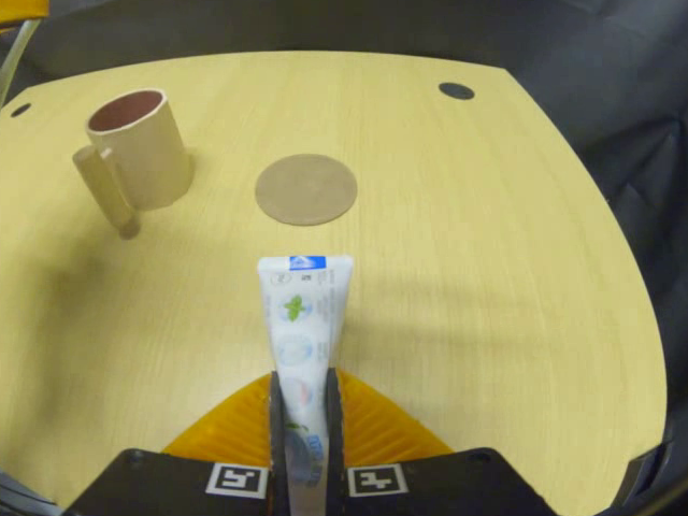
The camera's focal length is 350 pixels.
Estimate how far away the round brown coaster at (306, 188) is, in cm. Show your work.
Real size: about 8.9 cm
Edge pixels: (255, 190), (357, 190)
Apparent size = 357 - 255 = 102 px
Depth = focal length * real size / apparent size = 350 * 8.9 / 102 = 30.5 cm
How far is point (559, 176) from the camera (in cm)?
31.5
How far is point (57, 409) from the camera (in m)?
0.162
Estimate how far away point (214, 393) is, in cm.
18.4
